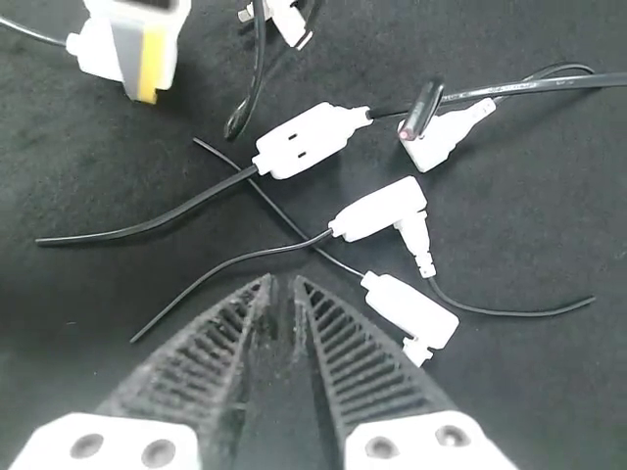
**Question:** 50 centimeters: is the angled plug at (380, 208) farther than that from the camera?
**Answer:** No.

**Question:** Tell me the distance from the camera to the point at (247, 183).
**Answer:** 27.7 centimeters.

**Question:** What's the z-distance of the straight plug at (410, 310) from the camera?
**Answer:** 25.0 centimeters.

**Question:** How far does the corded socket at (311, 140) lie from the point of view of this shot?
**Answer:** 26.1 centimeters.

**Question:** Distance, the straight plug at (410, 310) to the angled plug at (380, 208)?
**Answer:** 6.2 centimeters.

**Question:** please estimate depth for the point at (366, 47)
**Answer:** 30.9 centimeters.

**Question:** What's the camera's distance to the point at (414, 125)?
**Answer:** 23.1 centimeters.

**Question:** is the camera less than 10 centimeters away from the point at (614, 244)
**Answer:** No.

